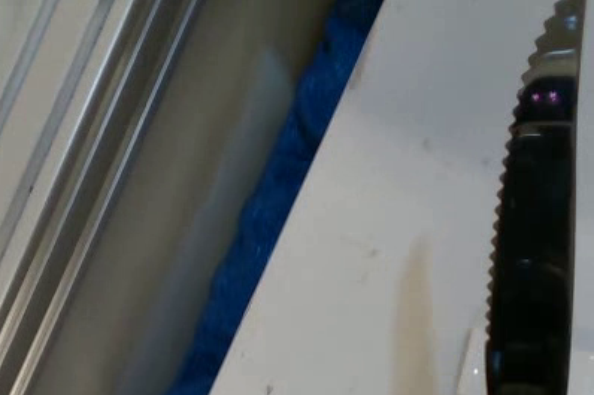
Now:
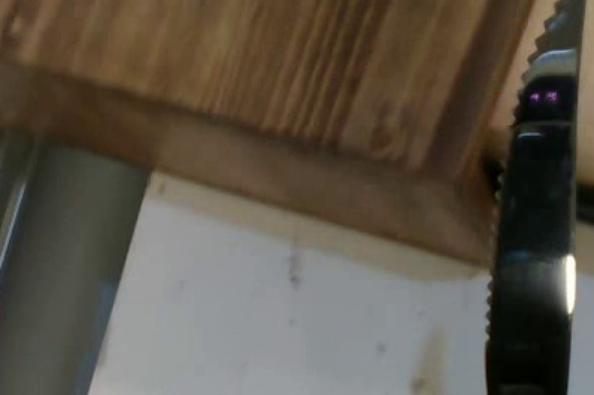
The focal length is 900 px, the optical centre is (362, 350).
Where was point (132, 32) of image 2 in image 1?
out of view
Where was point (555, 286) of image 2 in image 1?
moved
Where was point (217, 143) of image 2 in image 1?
out of view
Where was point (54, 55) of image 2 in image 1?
out of view
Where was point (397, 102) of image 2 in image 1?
out of view
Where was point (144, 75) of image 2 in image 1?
out of view
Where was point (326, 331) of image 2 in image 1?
out of view
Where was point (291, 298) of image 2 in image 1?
out of view
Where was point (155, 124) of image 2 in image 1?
out of view
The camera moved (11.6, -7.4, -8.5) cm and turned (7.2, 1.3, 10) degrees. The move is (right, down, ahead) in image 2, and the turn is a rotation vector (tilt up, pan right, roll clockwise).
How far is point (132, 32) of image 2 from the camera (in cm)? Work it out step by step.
Match in image 1: out of view, so can't triangulate
Depth by eye ≈ 38.4 cm
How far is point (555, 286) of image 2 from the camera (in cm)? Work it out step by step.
Match in image 1: it moved, so can't triangulate
Depth by eye ≈ 15.8 cm
